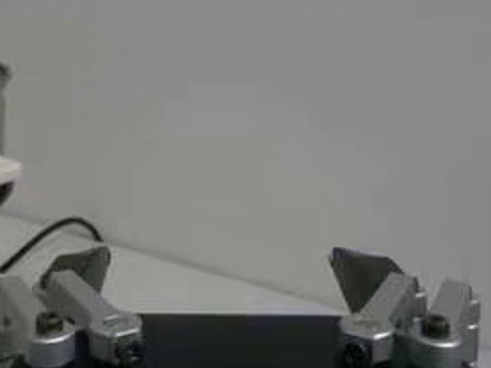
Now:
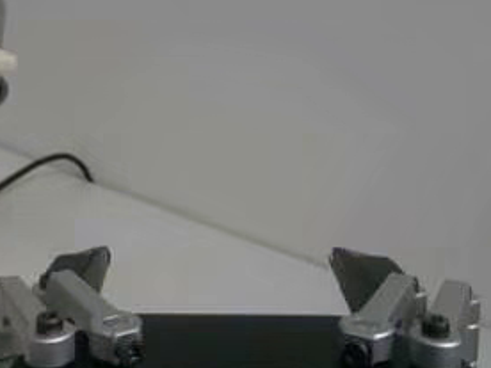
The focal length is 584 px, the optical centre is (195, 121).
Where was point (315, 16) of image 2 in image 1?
[307, 60]
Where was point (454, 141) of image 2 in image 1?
[458, 170]
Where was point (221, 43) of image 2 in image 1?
[217, 94]
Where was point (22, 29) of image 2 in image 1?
[19, 96]
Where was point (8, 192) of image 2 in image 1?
[21, 263]
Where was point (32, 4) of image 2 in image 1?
[27, 71]
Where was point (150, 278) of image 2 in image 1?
hidden
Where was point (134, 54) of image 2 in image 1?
[132, 111]
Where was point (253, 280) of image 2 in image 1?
hidden
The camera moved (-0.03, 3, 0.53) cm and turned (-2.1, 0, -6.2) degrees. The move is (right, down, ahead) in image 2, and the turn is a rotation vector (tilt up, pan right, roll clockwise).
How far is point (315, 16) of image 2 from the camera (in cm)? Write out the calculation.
Match in image 1: (307, 60)
Lens distortion: small
With the camera's turn undone = (307, 60) rotated by (2.1, 0, 6.2) degrees = (315, 51)
Disparity in y = 51 - 16 = 35 px
Pixels from centre = 51 - 121 = -70 px
Depth = (focal length · move down - pixels from centre · move ahead) / disparity = (584 · 3 - (-70) · 0.53) / 35 = (1752 - (-37.1)) / 35 = 1789.1 / 35 = 51.1 cm
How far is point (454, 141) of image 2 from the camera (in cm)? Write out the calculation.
Match in image 1: (458, 170)
Lens distortion: small
With the camera's turn undone = (458, 170) rotated by (2.1, 0, 6.2) degrees = (451, 177)
Disparity in y = 177 - 141 = 36 px
Pixels from centre = 177 - 121 = 56 px
Depth = (focal length · move down - pixels from centre · move ahead) / disparity = (584 · 3 - 56 · 0.53) / 36 = (1752 - 29.68) / 36 = 1722.32 / 36 = 47.8 cm
